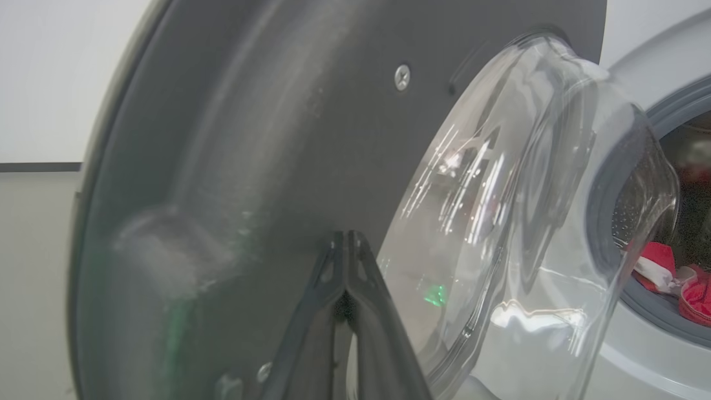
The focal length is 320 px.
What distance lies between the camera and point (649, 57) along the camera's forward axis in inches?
12.28

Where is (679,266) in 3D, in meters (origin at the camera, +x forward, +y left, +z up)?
(0.433, -0.456, -0.094)

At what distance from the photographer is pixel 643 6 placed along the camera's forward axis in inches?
11.46

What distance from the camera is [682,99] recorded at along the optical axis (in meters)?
0.31

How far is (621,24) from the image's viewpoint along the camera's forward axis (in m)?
0.31

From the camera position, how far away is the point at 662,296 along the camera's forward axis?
40.8 centimetres

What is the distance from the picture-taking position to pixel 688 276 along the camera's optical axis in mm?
413

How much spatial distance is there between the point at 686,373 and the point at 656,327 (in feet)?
0.23

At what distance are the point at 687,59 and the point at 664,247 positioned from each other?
0.27m

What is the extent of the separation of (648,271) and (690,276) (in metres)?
0.05

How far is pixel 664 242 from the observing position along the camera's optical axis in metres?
0.43

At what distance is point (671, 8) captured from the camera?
279mm

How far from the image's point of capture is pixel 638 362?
0.42m

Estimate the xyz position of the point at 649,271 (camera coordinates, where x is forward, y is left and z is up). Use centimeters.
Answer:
(42.7, -40.3, -9.8)

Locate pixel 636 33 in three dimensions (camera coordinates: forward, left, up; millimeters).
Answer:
(302, -283, 167)
